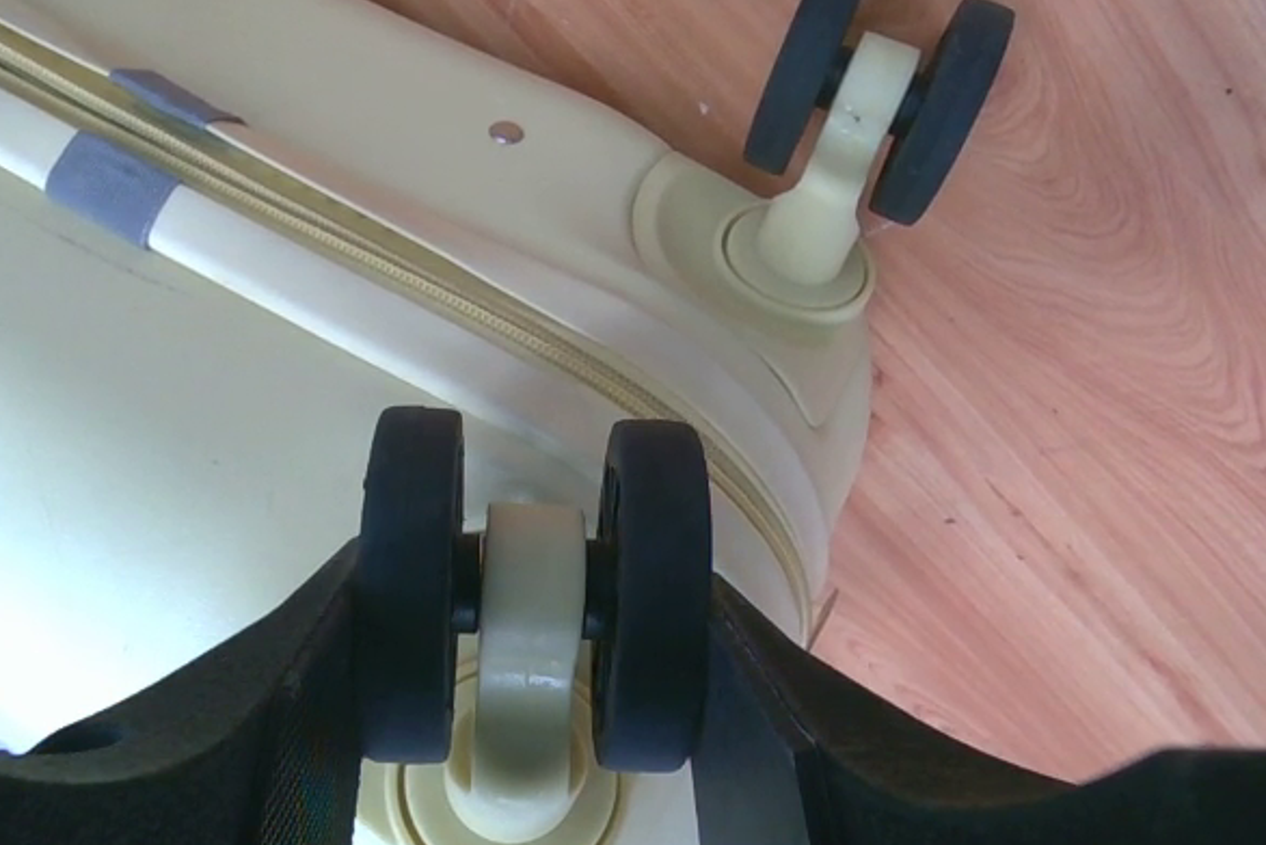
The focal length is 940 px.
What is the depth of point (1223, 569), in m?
0.32
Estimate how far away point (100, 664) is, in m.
0.19
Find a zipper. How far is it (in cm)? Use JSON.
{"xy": [16, 61], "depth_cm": 23.9}
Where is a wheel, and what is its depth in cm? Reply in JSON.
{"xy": [657, 489], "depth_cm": 12.9}
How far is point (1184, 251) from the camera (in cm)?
25.8
